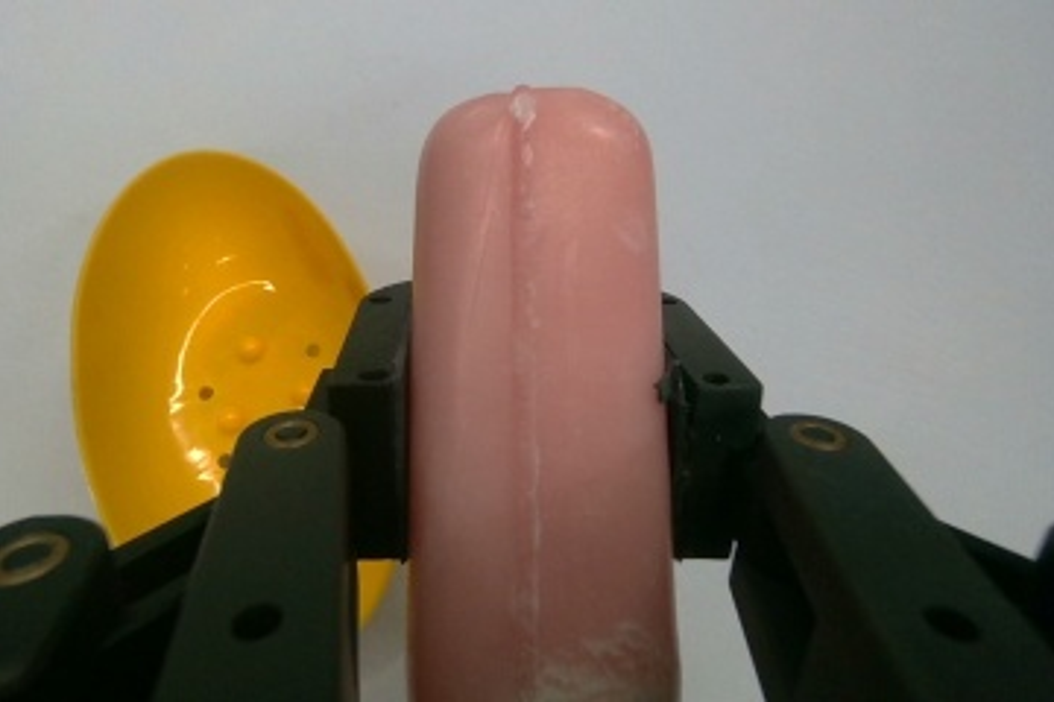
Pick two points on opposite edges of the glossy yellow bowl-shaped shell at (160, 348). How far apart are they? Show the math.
True size ≈ 7.7 cm
Edge pixels: (76, 433), (308, 201)
Size in the image = √((308 - 76)² + (433 - 201)²) = 328 px
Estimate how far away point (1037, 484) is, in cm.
21.7
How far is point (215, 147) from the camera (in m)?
0.23
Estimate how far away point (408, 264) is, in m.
0.22
